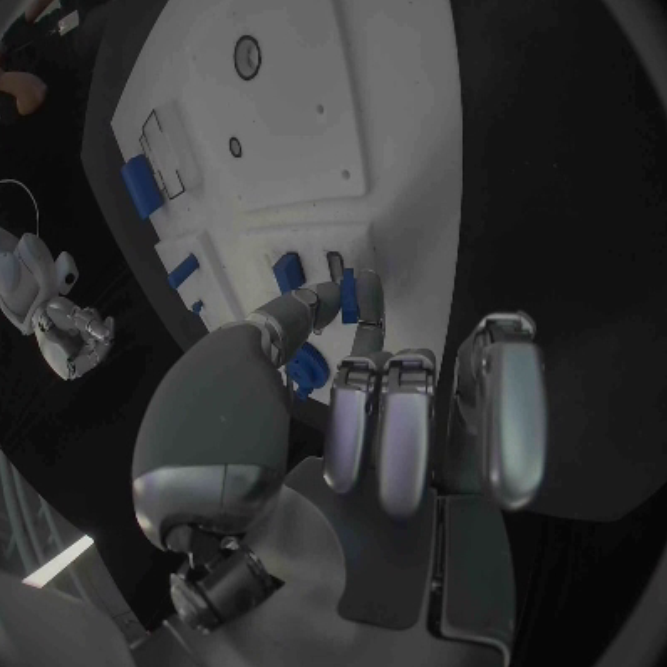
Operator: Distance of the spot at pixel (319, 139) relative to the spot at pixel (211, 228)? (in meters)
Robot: 0.158 metres
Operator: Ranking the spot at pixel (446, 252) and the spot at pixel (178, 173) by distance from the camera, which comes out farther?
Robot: the spot at pixel (178, 173)
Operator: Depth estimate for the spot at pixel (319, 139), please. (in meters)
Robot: 0.105 metres
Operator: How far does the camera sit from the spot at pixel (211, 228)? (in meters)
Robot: 0.208 metres
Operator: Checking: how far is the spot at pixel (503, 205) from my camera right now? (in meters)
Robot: 0.091 metres
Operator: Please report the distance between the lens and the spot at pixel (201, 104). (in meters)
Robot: 0.121 metres
